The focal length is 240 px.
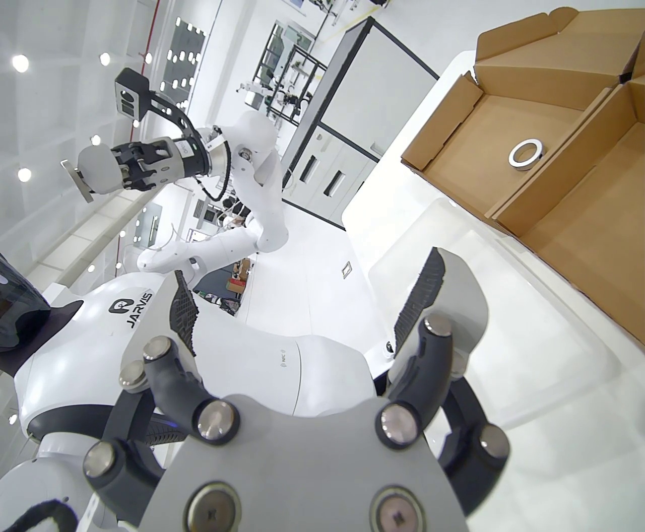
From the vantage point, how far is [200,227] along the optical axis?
5.79 m

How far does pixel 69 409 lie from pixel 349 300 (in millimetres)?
1972

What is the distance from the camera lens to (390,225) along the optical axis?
65.0 centimetres

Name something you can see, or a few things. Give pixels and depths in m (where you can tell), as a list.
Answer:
- hub (92, 172): 0.287 m
- ring (526, 152)

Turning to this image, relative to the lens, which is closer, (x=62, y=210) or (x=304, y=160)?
(x=304, y=160)

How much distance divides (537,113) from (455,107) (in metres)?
0.18

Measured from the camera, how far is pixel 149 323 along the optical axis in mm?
91

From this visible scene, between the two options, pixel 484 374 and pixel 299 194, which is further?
pixel 299 194

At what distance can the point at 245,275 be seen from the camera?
6046 millimetres

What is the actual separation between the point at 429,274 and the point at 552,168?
1.138 ft

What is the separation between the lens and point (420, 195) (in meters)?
0.58

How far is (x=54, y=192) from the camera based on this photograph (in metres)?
4.10

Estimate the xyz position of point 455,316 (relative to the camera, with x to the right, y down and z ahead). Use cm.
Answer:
(4.8, 1.9, 7.6)

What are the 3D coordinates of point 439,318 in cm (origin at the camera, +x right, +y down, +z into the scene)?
(4.1, 1.9, 7.4)

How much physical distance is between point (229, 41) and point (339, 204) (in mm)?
5830

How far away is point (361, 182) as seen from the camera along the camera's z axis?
3.397ft

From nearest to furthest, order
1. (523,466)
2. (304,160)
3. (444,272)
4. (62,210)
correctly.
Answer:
(444,272)
(523,466)
(304,160)
(62,210)

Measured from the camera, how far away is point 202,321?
46.5 centimetres
